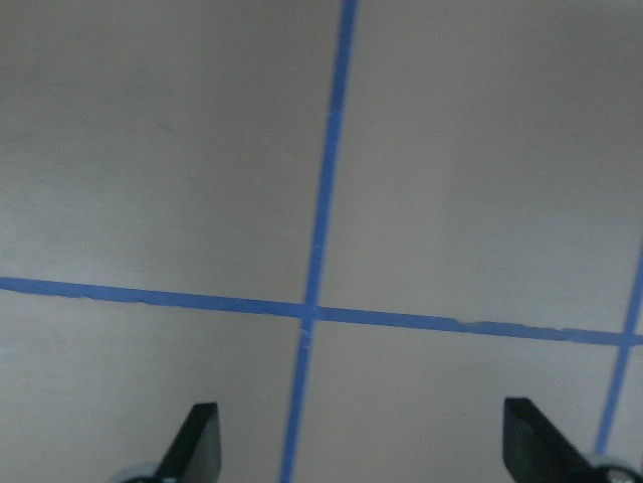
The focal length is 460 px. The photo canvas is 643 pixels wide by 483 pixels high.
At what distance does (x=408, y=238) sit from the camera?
1.053ft

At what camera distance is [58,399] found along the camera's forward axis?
32.5 cm

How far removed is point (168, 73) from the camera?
0.963ft

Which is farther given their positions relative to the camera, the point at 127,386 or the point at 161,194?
the point at 127,386

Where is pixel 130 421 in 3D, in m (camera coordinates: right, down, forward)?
(-0.141, 0.130, 0.330)

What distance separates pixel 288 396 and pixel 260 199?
143 millimetres

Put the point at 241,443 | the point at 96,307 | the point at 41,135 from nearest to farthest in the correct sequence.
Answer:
1. the point at 41,135
2. the point at 96,307
3. the point at 241,443

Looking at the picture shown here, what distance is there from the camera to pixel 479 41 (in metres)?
0.302

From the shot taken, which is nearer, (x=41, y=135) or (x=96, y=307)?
(x=41, y=135)

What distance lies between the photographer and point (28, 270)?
0.308 metres

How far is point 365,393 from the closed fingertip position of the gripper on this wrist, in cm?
18.7

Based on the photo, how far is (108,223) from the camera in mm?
307

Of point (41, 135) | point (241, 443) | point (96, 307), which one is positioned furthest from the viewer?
point (241, 443)

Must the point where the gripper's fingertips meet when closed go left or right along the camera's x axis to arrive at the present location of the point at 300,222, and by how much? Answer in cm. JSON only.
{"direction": "left", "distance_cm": 2.9}

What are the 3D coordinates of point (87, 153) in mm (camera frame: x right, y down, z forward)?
(-154, -55, 298)

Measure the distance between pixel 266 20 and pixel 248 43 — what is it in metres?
0.018

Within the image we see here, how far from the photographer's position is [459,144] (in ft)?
1.025

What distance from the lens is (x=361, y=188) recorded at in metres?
0.313

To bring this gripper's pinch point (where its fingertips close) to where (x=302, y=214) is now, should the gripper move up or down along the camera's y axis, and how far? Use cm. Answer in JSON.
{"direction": "up", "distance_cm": 7.6}

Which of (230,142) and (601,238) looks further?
(601,238)

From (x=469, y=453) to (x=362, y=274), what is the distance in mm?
164

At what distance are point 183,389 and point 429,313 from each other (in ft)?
0.600

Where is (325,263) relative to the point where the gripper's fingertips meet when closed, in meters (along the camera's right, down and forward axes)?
(-0.013, -0.043, 0.160)

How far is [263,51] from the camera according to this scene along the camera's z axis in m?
0.295

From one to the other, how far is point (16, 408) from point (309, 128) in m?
0.282

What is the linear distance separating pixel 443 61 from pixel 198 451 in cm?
27.2

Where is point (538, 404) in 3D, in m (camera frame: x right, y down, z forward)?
(0.159, 0.125, 0.349)
